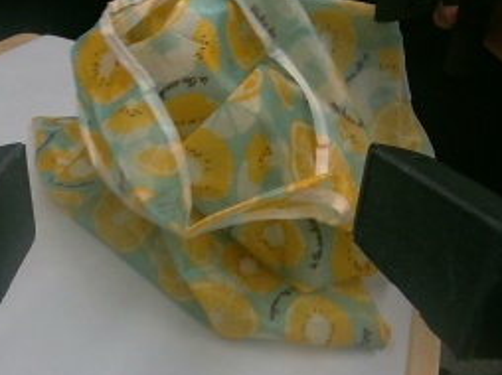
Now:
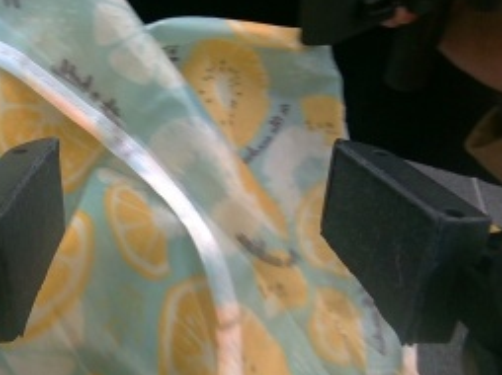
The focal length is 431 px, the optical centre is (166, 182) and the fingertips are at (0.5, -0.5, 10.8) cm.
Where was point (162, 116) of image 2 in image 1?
[298, 35]
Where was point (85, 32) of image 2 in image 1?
out of view
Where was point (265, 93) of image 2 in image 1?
[354, 47]
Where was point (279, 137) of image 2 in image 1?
[361, 74]
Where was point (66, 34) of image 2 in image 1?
out of view
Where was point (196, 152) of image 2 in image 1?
[313, 55]
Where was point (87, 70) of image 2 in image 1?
[263, 11]
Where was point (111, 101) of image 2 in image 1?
[272, 28]
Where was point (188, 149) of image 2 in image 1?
[309, 53]
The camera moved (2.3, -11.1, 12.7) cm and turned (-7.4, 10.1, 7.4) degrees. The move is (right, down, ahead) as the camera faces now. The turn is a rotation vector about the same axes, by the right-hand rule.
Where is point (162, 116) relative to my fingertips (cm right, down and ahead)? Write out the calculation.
Match in image 1: (298, 35)
Lens distortion: small
With the camera's turn undone = (298, 35) rotated by (7.4, -10.1, -7.4) degrees = (200, -36)
Shift in y = -36 − 116 = -152 px
Pixels from centre = -36 − 182 = -218 px
Depth = (focal length × move down − pixels from centre × move ahead) ÷ shift = (431 × (-11.1) − (-218) × 12.7) ÷ (-152) = (-4784.1 − (-2768.6)) ÷ (-152) = -2015.5 ÷ (-152) = 13.3 cm
Right of the camera = (x − centre x) × depth ÷ focal length = (162 − 166) × 13.3 ÷ 431 = -0.1 cm
Down from the camera = (y − centre y) × depth ÷ focal length = (116 − 182) × 13.3 ÷ 431 = -2.0 cm
Offset = (right, down, depth) − fingertips = (-0.1, -2.0, 13.3) − (0.5, -0.5, 10.8) = (-0.6, -1.5, 2.5) cm
Between the fingers? no
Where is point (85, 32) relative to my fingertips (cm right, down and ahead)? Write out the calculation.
Match in image 1: out of view, so can't triangulate
Depth by eye ≈ 12.2 cm
Right of the camera = (x − centre x) × depth ÷ focal length = (85 − 166) × 12.2 ÷ 431 = -2.3 cm
Down from the camera = (y − centre y) × depth ÷ focal length = (32 − 182) × 12.2 ÷ 431 = -4.2 cm
Offset = (right, down, depth) − fingertips = (-2.3, -4.2, 12.2) − (0.5, -0.5, 10.8) = (-2.8, -3.7, 1.4) cm
Between the fingers? no
